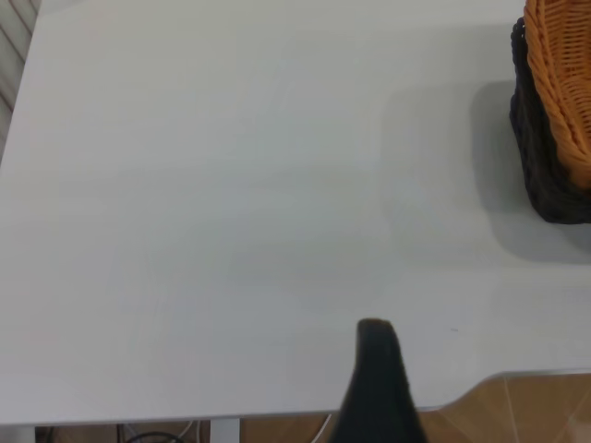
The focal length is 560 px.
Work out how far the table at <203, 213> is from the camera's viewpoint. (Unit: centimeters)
53.4 cm

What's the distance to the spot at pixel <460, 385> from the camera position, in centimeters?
46.0 cm

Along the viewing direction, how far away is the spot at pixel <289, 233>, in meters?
0.523 m

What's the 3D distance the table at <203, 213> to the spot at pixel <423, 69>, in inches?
11.1 in

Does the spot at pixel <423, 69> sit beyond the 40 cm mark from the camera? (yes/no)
Yes

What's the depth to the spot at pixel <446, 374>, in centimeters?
46.4 cm

